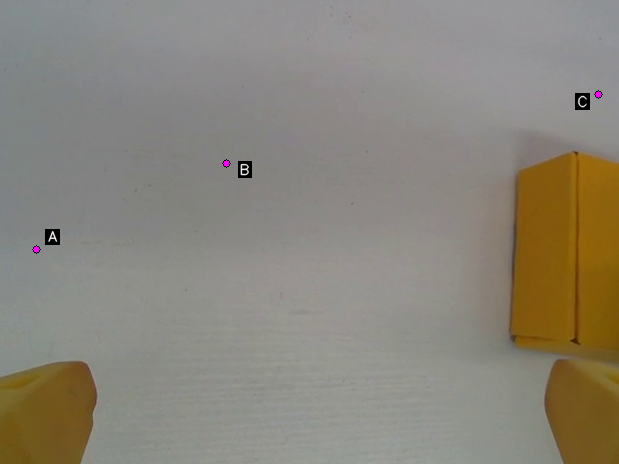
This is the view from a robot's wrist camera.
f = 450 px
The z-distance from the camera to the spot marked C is 32 centimetres.
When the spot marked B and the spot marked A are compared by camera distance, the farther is the spot marked B.
